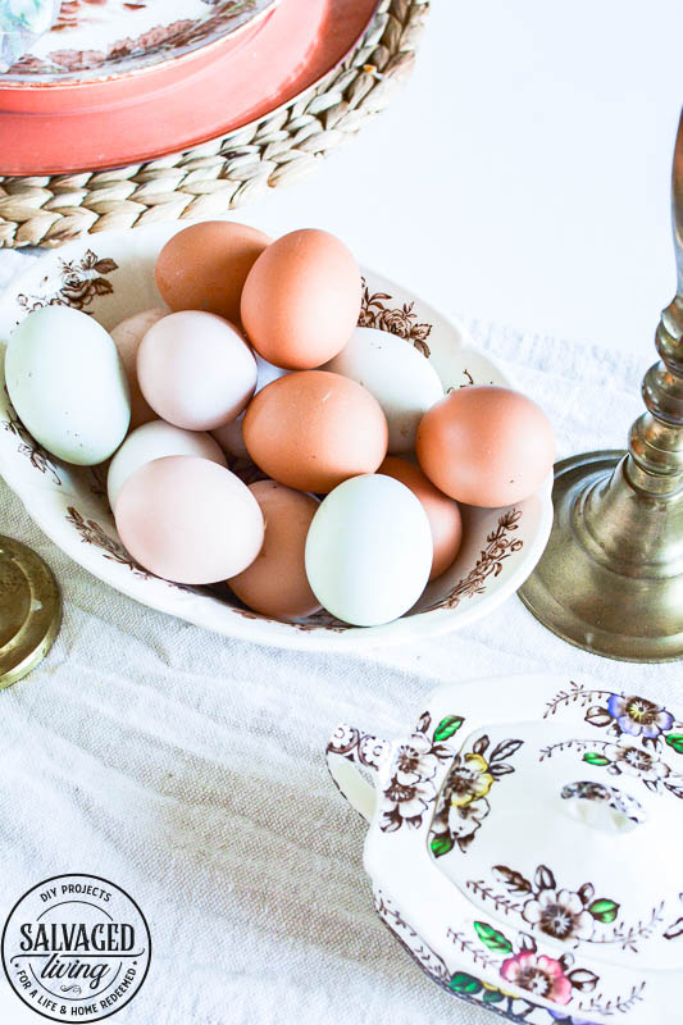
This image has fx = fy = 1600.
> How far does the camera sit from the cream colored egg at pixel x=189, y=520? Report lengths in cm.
59.2 cm
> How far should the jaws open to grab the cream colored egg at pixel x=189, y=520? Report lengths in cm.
4.7 cm
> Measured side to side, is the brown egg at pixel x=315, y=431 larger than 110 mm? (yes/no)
No
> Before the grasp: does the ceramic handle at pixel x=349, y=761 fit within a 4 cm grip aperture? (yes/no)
Yes
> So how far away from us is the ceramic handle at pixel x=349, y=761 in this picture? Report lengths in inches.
21.7 in
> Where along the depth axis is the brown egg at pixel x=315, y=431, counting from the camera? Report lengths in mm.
617 mm
